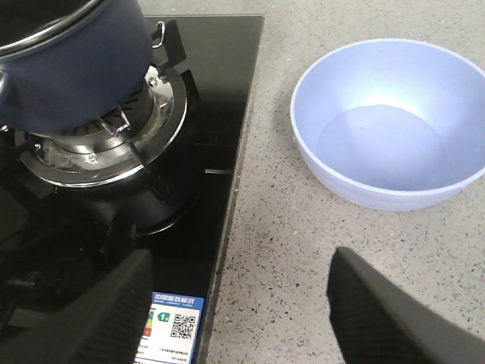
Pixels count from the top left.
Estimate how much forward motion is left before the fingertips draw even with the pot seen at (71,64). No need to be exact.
18 cm or so.
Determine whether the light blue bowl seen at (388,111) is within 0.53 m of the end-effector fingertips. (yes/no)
Yes
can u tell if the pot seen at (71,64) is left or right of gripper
I'm going with left.
